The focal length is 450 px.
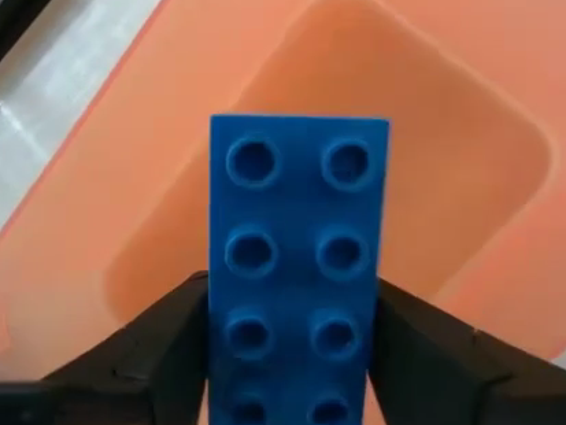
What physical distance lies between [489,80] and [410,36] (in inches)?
1.29

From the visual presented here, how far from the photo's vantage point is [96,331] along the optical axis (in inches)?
7.43

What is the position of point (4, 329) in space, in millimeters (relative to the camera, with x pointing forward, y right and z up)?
(152, -101, -43)

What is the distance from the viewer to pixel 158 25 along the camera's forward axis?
127mm

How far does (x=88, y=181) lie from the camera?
0.495 feet

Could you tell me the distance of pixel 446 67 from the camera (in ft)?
0.55

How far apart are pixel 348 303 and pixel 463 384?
0.03 metres

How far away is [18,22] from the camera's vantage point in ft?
0.65

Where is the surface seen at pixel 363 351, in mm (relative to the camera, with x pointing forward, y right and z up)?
(89, 16, -28)

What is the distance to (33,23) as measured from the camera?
0.20 meters

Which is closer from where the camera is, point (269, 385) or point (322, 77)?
point (269, 385)

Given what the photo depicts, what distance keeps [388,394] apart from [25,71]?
20.8cm

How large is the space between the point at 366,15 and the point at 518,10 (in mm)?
52

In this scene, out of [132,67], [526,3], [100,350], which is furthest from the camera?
[526,3]

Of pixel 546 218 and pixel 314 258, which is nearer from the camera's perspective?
pixel 314 258

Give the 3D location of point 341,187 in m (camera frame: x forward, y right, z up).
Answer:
(0.081, 0.010, 0.005)

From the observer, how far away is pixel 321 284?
87 mm

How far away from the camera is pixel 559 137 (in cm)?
16.4

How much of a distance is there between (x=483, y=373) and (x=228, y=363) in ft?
0.15

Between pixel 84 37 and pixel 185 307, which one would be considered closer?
pixel 185 307

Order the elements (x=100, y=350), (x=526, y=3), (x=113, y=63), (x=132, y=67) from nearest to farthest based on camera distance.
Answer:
(x=100, y=350)
(x=132, y=67)
(x=526, y=3)
(x=113, y=63)

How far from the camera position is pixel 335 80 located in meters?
0.17

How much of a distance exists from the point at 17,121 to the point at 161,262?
0.329ft
